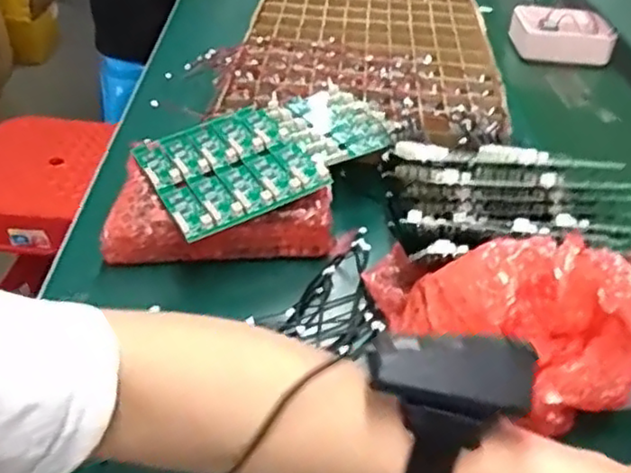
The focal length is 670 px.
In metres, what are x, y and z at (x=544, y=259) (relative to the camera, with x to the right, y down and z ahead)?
(0.137, 0.014, 0.397)

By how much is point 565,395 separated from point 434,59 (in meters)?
0.492

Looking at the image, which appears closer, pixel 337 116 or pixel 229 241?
pixel 229 241

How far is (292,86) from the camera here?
0.709 m

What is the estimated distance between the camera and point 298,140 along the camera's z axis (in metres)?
0.590

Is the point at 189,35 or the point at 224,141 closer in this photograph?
the point at 224,141

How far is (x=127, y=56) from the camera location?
59.08 inches

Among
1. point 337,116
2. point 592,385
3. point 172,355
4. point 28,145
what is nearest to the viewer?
point 172,355

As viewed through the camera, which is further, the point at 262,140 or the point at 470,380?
the point at 262,140

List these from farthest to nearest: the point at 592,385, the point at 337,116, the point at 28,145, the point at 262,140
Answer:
the point at 28,145 > the point at 337,116 > the point at 262,140 > the point at 592,385

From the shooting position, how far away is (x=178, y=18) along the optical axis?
4.317ft

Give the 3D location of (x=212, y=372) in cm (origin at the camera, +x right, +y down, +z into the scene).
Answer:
(-4.8, 6.3, 31.4)

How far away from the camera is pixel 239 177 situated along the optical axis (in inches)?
21.53

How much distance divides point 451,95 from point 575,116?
0.587 feet

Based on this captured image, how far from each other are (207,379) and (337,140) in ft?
1.059

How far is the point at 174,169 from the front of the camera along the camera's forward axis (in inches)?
21.62

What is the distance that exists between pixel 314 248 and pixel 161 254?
11.9 cm

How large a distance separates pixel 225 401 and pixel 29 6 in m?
2.493

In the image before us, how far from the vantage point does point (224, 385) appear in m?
0.313

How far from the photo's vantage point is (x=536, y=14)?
929 millimetres

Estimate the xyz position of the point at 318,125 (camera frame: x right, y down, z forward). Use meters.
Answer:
(0.003, -0.100, 0.614)

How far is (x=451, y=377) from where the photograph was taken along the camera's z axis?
283 millimetres

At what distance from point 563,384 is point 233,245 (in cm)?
26.9
